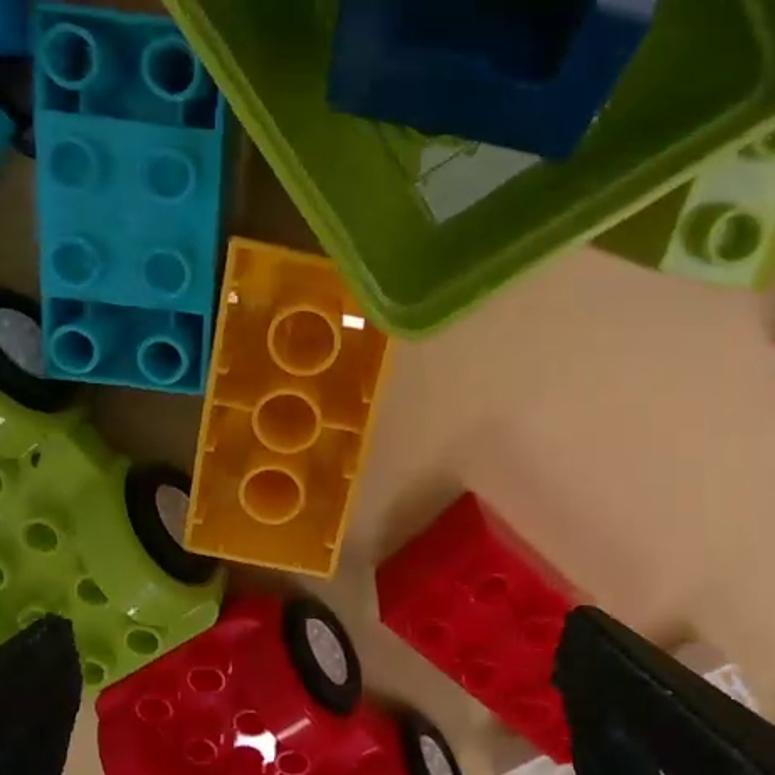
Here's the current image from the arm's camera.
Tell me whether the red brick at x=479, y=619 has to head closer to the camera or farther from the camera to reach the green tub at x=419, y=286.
closer

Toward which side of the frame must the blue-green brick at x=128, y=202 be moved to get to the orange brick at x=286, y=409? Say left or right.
right

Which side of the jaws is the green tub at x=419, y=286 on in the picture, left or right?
right

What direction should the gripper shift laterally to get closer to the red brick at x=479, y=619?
right

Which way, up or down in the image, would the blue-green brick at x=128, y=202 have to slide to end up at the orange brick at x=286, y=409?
down

